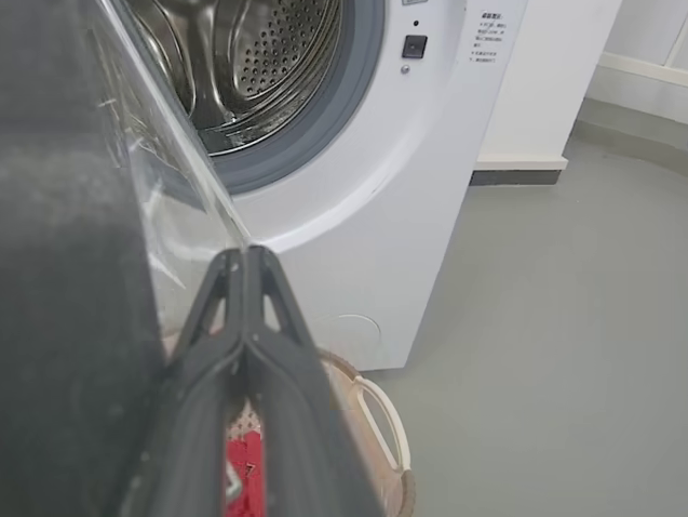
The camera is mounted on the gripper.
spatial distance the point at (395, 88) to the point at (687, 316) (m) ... 0.837
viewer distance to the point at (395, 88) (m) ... 0.551
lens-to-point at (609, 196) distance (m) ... 1.468
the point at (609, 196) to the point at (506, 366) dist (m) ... 0.783
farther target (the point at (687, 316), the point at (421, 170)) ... point at (687, 316)
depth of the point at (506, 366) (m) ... 0.897
